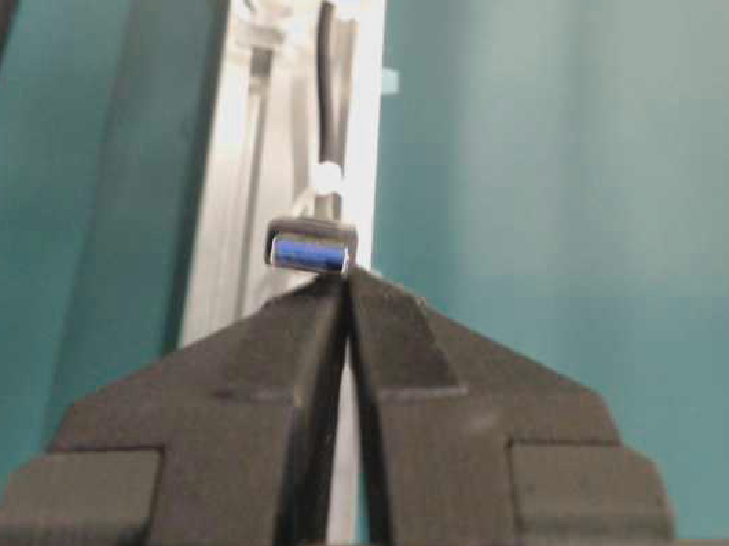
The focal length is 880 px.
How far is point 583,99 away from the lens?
1.202 feet

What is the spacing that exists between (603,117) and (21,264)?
23.6 cm

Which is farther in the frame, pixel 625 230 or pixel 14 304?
pixel 625 230

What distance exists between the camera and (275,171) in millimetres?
313

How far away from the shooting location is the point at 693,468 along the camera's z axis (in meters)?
0.31

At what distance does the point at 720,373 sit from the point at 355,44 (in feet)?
0.61

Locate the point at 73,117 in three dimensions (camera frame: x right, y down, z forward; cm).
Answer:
(-11.1, -6.0, 33.4)

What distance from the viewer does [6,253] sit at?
309mm

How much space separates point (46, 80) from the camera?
13.32 inches

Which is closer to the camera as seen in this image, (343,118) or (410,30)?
(343,118)

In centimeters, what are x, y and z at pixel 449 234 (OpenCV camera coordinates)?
(3.2, -1.5, 33.4)

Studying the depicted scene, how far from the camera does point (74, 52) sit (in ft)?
1.13

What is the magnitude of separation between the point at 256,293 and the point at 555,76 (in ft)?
0.55

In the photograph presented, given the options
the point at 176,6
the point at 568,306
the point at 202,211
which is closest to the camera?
the point at 202,211

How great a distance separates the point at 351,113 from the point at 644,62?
0.455 feet

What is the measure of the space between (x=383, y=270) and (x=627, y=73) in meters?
0.14

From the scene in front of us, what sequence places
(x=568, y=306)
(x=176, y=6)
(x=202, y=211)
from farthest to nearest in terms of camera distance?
(x=176, y=6), (x=568, y=306), (x=202, y=211)

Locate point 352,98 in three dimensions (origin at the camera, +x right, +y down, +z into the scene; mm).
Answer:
(-4, -67, 334)

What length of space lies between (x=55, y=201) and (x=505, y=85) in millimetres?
185

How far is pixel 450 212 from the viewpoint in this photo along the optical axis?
338 millimetres

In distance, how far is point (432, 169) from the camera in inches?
13.55

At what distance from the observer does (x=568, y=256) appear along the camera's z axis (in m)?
0.34
